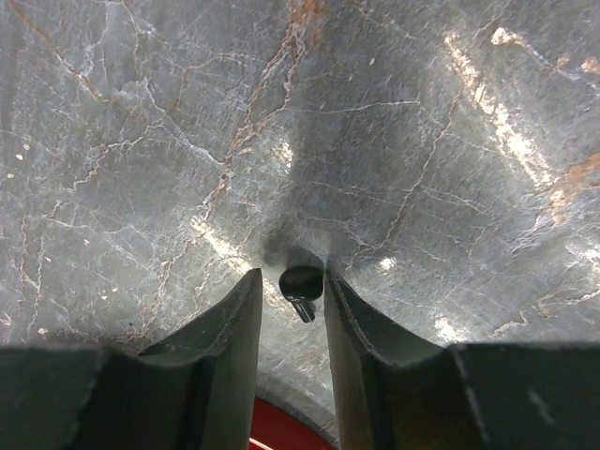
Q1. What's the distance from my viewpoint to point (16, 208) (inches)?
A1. 6.7 inches

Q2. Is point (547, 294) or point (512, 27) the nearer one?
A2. point (512, 27)

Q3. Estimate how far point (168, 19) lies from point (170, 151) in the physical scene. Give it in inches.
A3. 1.8 inches

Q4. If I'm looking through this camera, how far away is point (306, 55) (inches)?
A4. 4.4 inches

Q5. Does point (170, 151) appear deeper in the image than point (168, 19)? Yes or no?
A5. yes

